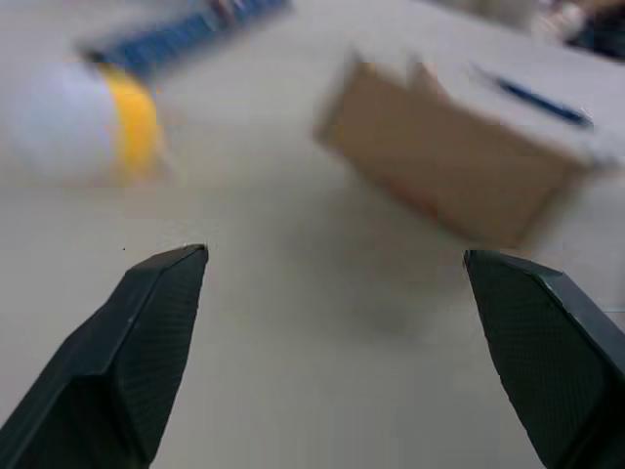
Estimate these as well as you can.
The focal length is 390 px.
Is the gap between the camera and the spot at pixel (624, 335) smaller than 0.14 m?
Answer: yes
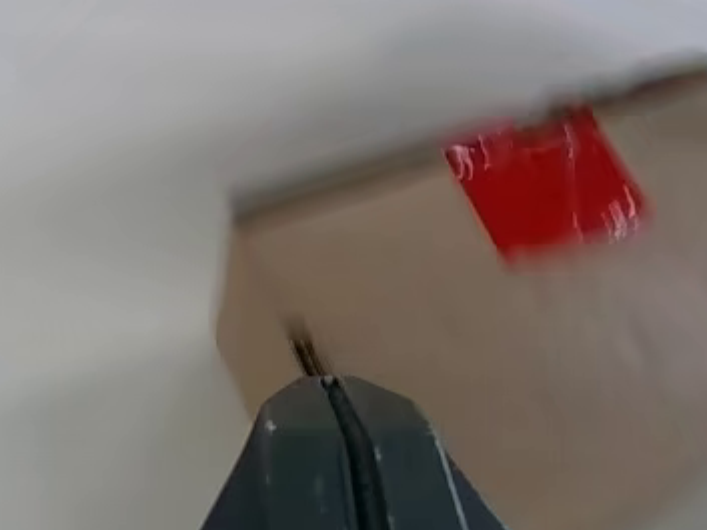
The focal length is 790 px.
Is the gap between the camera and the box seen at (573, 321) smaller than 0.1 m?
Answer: no
